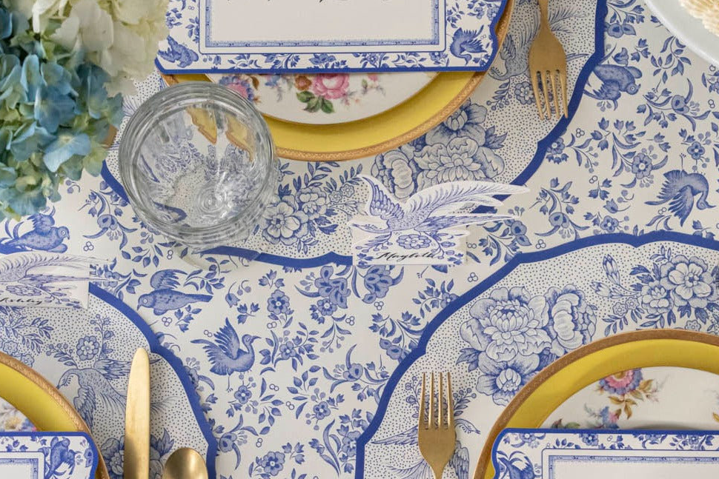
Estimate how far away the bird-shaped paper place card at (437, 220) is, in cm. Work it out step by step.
Opposite edges: (364, 183), (527, 189)
True span ≈ 16.7 cm
Span in the image = √((527 - 364)² + (189 - 183)²) = 163 px
Focal length ≈ 840 px
Depth = focal length · true span / span in the image = 840 · 16.7 / 163 = 86.1 cm
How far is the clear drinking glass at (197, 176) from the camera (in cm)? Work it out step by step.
Opposite edges: (197, 81), (197, 250)
True span ≈ 17.5 cm
Span in the image = 250 - 81 = 169 px
Depth = focal length · true span / span in the image = 840 · 17.5 / 169 = 87.0 cm
